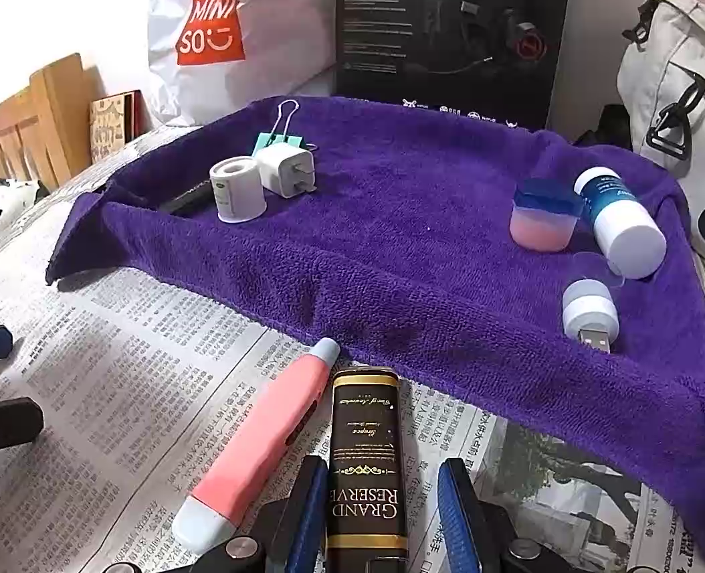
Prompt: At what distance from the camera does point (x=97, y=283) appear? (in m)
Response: About 0.210 m.

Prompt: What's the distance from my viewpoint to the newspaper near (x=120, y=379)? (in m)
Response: About 0.154 m.

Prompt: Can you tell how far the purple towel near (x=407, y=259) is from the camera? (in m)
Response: About 0.196 m.

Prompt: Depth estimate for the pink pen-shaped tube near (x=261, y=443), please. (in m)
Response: About 0.118 m.

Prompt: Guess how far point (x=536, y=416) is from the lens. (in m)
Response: About 0.122 m.

